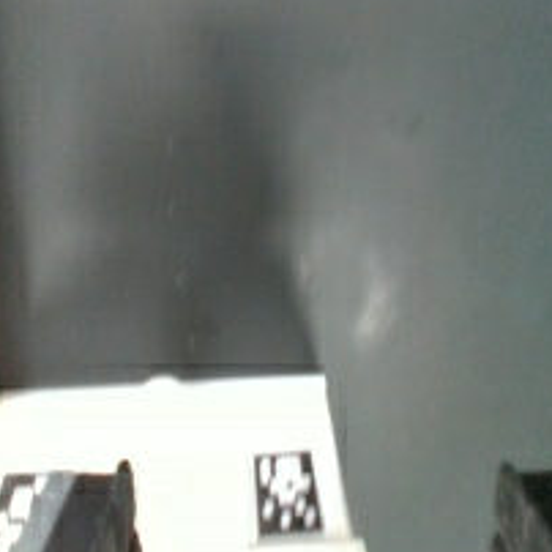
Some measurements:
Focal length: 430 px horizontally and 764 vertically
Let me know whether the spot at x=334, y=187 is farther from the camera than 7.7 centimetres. Yes
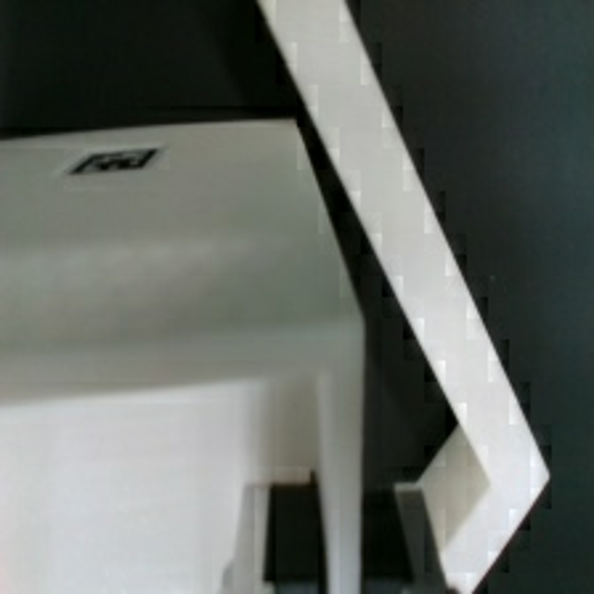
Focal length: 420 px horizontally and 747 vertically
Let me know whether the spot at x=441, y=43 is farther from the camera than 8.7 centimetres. Yes
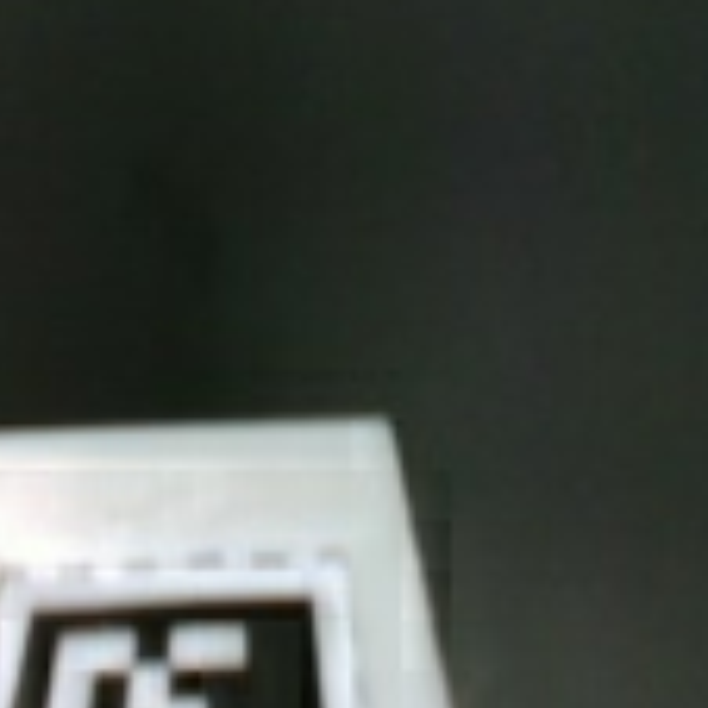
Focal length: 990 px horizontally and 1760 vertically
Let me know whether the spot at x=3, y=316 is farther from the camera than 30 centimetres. No
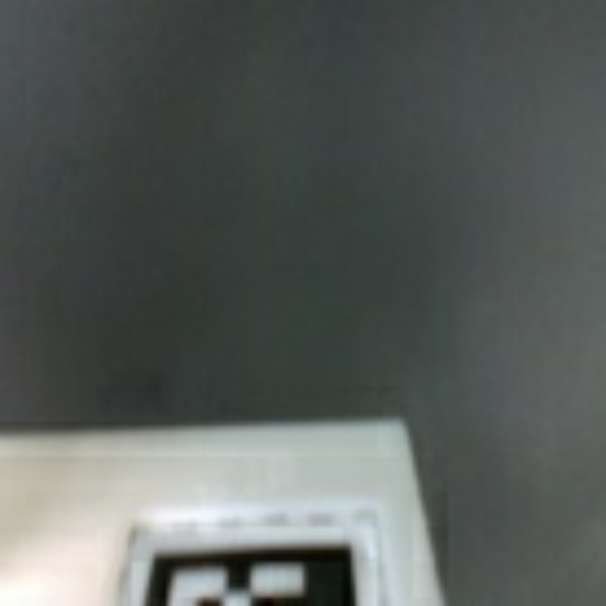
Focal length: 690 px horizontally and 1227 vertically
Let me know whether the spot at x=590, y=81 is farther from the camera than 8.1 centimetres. Yes
